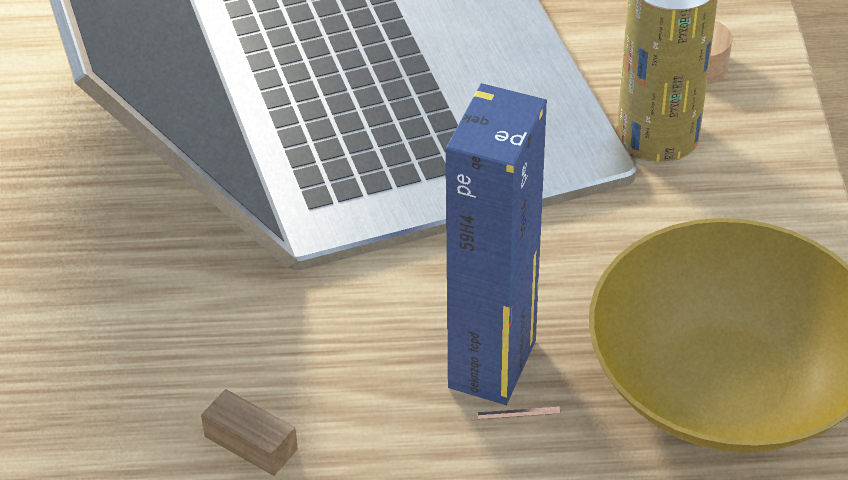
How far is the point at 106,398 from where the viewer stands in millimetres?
1052

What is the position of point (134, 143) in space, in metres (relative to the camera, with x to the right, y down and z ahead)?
(-0.187, -0.062, 1.192)

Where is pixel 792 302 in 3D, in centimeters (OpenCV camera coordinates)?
(21.3, 3.6, 107.0)

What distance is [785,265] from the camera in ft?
3.514

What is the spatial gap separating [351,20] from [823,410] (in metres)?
0.431

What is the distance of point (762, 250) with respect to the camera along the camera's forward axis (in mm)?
1074

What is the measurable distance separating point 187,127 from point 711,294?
0.320 meters

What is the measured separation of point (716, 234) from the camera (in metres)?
1.075

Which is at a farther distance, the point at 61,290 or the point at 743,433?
the point at 61,290

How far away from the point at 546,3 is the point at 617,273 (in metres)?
0.293

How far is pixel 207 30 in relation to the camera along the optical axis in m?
1.248

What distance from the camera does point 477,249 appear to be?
0.957 meters

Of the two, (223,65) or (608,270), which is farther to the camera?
(223,65)

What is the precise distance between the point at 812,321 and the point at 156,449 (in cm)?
38.0

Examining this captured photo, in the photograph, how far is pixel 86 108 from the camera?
3.988 ft

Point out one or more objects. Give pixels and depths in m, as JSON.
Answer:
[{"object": "block", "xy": [249, 432], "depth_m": 1.008}, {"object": "bowl", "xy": [727, 333], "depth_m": 1.072}]

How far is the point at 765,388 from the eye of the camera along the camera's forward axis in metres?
1.044

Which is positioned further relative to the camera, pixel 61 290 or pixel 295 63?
pixel 295 63
